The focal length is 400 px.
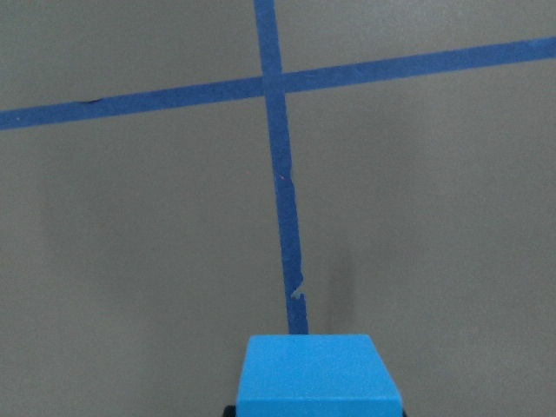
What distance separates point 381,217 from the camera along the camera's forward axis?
19.6 centimetres

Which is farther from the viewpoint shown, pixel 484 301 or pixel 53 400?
pixel 53 400

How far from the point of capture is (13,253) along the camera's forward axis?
0.213 meters

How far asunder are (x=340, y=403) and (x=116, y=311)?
0.454 feet

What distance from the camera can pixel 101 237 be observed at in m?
0.209

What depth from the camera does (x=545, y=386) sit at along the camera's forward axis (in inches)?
7.55

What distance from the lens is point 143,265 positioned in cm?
20.7

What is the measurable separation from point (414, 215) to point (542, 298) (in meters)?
0.072

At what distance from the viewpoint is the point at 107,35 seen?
0.205 meters

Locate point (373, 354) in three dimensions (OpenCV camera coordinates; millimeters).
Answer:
(34, 53, 144)

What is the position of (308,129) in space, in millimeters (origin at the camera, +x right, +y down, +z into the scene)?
(15, -38, 198)

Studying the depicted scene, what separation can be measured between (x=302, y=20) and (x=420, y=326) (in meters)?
0.161

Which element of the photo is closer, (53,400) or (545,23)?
(545,23)

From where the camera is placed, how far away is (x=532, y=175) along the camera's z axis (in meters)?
0.189

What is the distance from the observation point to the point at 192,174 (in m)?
0.204

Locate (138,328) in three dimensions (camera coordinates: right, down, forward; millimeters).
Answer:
(-73, 64, 209)

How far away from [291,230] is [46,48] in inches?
6.25

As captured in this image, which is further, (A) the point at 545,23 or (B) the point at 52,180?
(B) the point at 52,180

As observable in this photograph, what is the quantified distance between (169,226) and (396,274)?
11.6 centimetres

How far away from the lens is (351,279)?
7.81 inches

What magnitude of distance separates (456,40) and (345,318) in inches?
5.69
